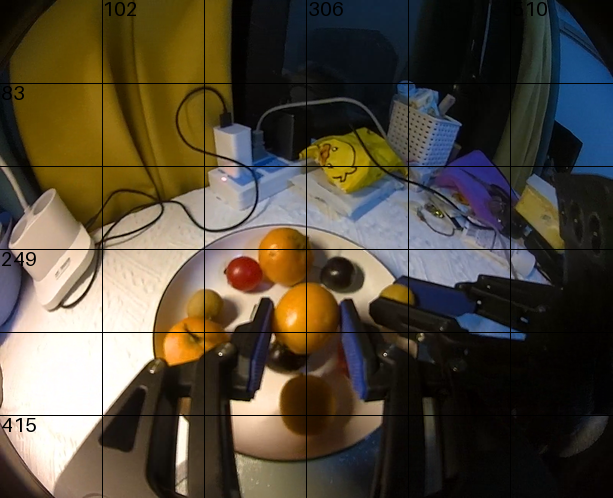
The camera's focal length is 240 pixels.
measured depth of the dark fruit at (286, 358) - 4.9 in.
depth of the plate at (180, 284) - 6.1 in.
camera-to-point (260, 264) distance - 6.8 in.
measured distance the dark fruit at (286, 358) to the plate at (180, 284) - 3.7 in.
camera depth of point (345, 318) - 4.2 in.
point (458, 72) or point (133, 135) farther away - Point (458, 72).
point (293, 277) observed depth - 6.8 in.
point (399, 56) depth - 16.4 in.
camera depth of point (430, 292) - 5.5 in.
